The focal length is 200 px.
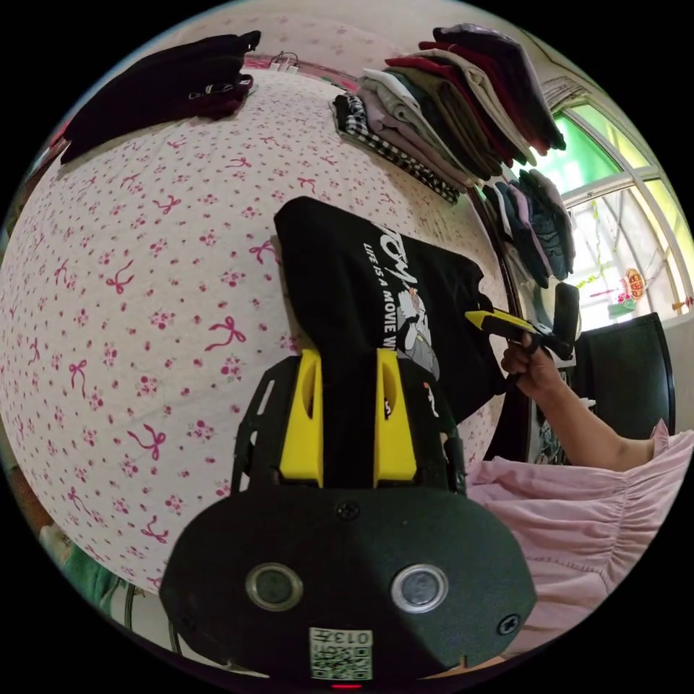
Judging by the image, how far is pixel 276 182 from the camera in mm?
199

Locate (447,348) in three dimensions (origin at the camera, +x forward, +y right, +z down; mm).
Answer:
(274, 141, -6)

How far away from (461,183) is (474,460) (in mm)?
696

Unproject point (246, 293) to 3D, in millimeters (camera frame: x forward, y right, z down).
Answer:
(169, -94, -54)

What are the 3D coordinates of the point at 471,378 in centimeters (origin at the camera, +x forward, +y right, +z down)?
(28.8, 19.4, 4.0)

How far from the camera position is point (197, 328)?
0.144 metres

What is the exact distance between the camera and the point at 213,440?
5.42 inches

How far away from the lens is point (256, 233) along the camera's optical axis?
0.180 m

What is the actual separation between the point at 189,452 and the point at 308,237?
0.214 m

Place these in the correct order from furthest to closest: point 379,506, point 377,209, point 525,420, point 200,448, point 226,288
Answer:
point 525,420 → point 377,209 → point 226,288 → point 200,448 → point 379,506

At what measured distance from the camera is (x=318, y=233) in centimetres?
16.5

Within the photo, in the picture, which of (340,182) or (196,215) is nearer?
(196,215)

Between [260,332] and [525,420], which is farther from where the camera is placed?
[525,420]

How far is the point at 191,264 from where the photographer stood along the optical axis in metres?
0.143

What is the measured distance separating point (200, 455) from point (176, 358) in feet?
0.273

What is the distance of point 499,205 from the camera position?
1.710 feet

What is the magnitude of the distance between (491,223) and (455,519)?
945 millimetres

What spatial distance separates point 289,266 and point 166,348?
0.132 meters

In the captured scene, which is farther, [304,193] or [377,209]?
[377,209]

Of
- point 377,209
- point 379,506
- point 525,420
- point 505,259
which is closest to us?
point 379,506

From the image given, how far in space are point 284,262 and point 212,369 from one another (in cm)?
11.7

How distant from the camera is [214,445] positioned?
13.7 cm

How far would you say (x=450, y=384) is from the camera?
27.1cm
